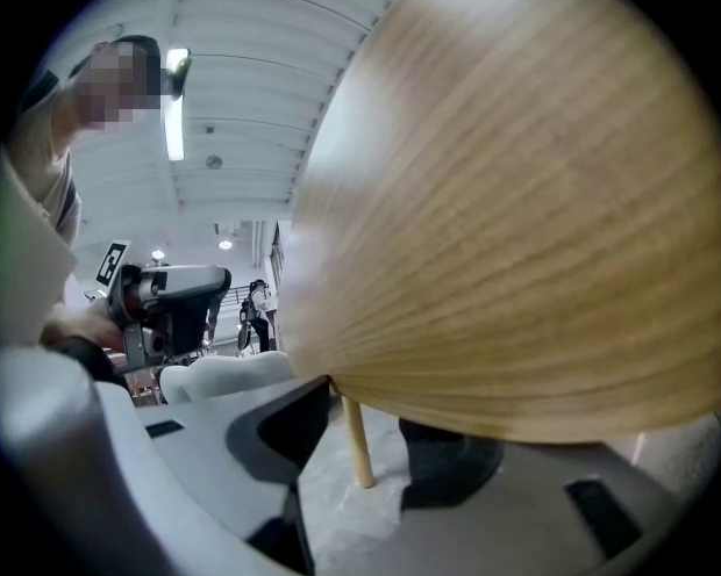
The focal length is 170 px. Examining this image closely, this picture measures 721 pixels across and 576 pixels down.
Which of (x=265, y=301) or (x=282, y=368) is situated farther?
(x=265, y=301)

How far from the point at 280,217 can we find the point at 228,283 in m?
3.309

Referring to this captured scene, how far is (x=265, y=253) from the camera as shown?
23.228ft

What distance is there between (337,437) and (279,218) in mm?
3346

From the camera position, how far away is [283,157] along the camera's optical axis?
214.3 centimetres

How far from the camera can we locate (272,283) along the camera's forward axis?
7.106 metres

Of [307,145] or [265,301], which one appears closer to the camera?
[307,145]

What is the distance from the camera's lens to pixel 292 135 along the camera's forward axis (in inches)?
73.87

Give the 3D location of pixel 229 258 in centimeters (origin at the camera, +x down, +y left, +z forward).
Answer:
(-133.8, 583.7, 684.1)

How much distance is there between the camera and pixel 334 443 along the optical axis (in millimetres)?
481

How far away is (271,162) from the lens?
7.014ft

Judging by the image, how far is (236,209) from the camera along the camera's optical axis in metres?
2.476

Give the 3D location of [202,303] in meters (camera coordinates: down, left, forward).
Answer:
(0.018, 0.189, 0.172)

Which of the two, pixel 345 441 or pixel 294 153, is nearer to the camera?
pixel 345 441

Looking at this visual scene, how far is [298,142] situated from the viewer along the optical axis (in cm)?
200.6

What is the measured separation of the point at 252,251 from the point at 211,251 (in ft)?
5.720

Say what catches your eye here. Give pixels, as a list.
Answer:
- table leg [355,440]

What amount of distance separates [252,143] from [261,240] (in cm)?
513.4
